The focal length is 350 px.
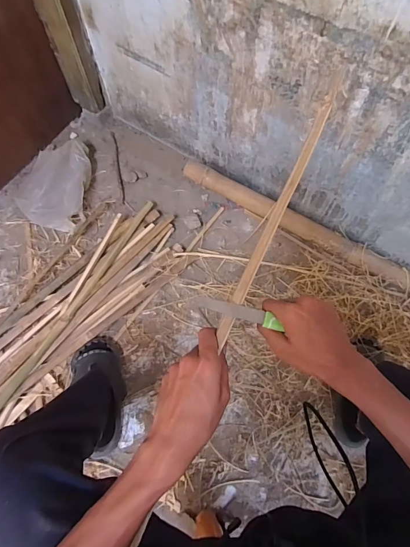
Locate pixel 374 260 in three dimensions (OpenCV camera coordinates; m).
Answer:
(0.527, -0.039, 1.059)

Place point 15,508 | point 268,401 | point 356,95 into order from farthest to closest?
point 268,401 > point 356,95 > point 15,508

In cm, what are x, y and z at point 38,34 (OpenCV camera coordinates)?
(-49.9, -71.9, 111.5)

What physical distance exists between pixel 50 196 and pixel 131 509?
1.049 metres

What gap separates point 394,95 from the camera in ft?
2.300

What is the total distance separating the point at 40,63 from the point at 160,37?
45.2 centimetres

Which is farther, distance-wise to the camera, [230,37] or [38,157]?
[38,157]

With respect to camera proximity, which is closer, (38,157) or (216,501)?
(216,501)

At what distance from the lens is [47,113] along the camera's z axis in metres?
1.265

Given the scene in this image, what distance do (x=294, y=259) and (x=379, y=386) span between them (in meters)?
0.763

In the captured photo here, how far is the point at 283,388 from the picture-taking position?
96.7cm

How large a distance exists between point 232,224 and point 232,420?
0.617m

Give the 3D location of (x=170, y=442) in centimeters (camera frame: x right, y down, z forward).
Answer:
(-3.5, 17.7, 36.6)

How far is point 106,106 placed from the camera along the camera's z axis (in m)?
1.356

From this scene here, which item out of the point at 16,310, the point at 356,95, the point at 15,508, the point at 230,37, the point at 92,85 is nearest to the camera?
the point at 15,508

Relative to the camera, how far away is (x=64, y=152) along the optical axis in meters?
1.249

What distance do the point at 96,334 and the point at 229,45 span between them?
821 millimetres

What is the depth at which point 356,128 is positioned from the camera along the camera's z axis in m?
0.808

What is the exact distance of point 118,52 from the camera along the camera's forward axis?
3.641 feet

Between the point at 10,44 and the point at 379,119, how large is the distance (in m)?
1.024

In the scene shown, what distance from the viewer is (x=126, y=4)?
0.938 meters

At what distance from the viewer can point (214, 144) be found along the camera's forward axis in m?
1.170

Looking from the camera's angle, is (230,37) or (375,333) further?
(375,333)
